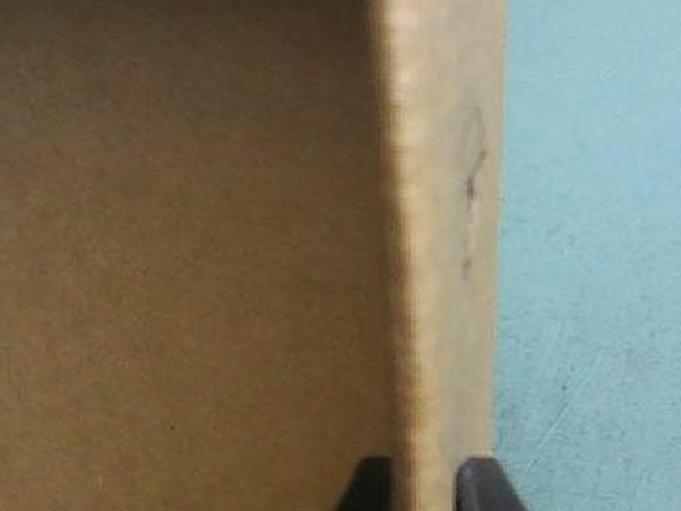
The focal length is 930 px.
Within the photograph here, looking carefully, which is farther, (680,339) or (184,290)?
(680,339)

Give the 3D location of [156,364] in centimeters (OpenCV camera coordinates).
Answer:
(-3.7, 2.2, 19.2)

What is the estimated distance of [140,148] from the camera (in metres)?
0.179

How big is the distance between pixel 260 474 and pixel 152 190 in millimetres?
62

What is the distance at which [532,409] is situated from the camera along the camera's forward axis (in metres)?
0.400

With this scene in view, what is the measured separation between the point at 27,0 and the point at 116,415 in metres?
0.083

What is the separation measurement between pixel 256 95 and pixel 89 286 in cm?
5.3

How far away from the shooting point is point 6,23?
0.582ft

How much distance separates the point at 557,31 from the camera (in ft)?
1.546

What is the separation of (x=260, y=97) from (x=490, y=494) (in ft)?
0.298

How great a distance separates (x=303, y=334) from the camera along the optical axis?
181 mm

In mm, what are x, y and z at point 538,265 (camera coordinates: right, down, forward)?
(91, 5, 425)

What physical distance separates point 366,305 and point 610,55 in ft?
1.100

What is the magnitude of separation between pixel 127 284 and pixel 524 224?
0.277m

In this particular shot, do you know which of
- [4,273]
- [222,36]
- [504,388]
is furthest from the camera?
[504,388]

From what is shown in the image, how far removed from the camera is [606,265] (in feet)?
1.384

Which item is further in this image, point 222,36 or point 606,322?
point 606,322

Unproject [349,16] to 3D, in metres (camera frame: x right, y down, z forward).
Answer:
(0.002, -0.040, 0.160)

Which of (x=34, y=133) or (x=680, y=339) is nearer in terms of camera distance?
(x=34, y=133)

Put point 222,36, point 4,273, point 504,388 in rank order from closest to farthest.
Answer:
point 222,36
point 4,273
point 504,388

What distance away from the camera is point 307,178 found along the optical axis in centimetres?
17.2

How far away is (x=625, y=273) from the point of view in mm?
420

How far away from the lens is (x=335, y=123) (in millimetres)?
167
